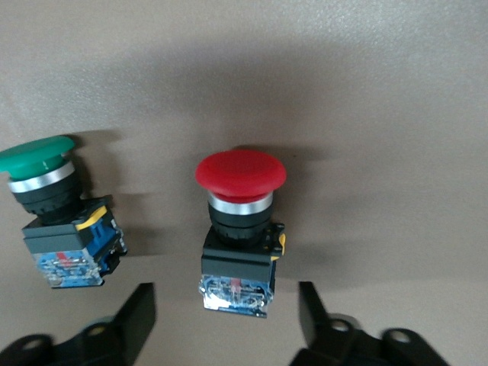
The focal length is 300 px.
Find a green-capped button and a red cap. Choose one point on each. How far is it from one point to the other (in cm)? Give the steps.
Green-capped button: pixel (27, 160), depth ~ 13.7 cm
Red cap: pixel (238, 175), depth ~ 12.5 cm
Difference across the image ~ 9.9 cm
Depth difference = 13.7 - 12.5 = 1.2 cm
Straight-line distance = sqrt(difference across the image**2 + depth difference**2) = sqrt(9.9**2 + 1.2**2) = 10.0 cm
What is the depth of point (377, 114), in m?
0.13
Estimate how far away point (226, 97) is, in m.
0.14
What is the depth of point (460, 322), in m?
0.17
